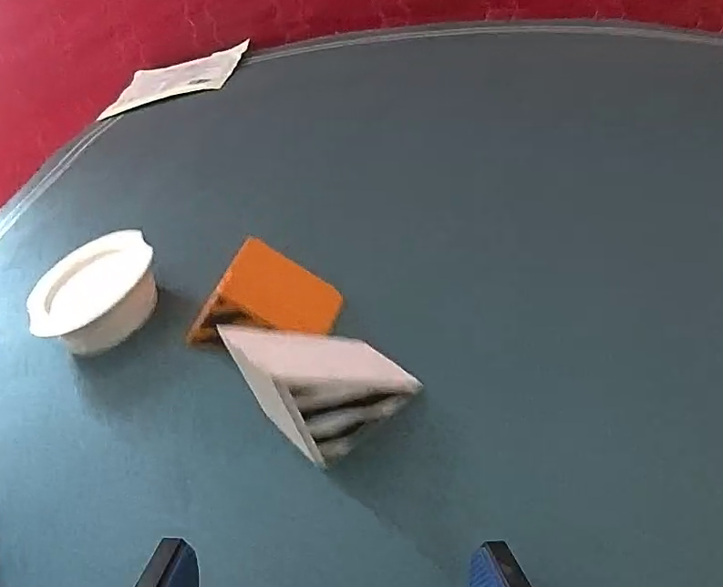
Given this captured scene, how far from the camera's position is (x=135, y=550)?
0.476 ft

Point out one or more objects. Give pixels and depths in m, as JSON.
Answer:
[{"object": "paper sheet", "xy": [183, 77], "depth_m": 0.504}, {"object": "white wedge", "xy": [329, 386], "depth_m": 0.144}, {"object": "orange wedge", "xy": [279, 295], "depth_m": 0.195}]

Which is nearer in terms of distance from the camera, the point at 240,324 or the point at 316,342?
the point at 316,342

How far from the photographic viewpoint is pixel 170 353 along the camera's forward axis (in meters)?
0.21

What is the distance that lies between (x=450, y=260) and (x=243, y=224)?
0.11 metres

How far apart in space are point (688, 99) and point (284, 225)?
0.855ft

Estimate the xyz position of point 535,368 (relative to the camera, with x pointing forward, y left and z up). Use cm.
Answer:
(16.8, -5.4, -2.2)

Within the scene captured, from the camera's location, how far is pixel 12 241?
1.144 feet

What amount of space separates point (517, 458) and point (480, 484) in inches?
0.51

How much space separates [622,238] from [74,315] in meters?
0.22

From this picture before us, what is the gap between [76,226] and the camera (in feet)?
1.08

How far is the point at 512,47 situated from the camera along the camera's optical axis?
0.40m

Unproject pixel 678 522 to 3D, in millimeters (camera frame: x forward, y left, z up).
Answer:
(119, -83, -54)

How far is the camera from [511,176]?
256 mm

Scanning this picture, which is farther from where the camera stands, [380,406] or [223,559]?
[380,406]

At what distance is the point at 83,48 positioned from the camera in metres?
0.58

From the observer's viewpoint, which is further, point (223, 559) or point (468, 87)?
point (468, 87)

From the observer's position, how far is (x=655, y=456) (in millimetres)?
135
